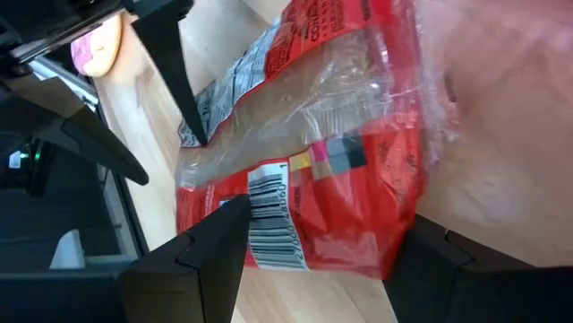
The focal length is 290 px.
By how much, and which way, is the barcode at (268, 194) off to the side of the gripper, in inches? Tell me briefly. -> 0.6 inches to the left, more or less.
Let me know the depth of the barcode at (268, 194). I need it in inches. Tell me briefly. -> Close to 4.0 inches.
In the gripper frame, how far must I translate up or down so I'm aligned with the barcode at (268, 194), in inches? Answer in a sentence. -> I'd say 0.4 inches up.
